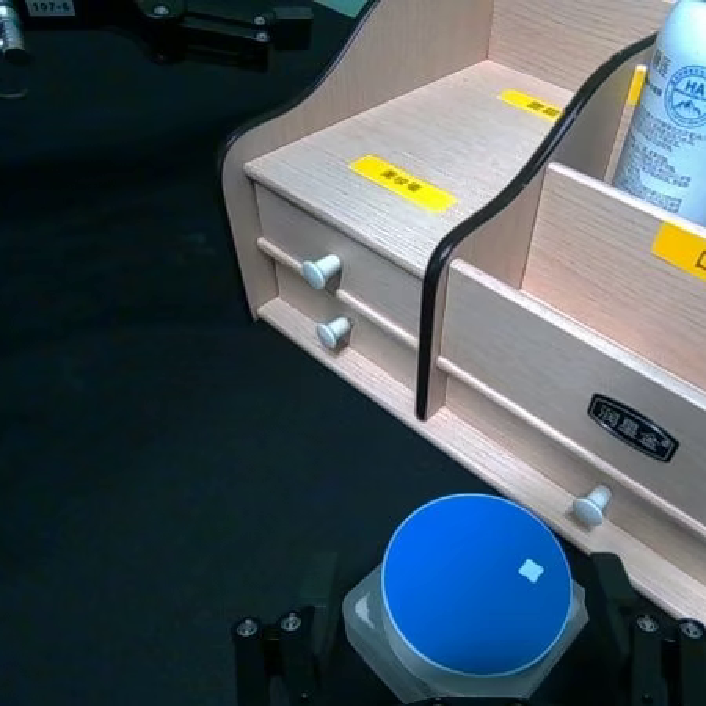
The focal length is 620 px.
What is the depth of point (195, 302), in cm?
32.0
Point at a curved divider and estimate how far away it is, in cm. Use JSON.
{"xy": [444, 298], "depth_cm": 22.1}
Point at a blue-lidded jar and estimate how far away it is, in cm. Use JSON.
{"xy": [476, 584], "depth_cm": 17.1}
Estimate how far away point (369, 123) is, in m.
0.288
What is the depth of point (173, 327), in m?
0.306
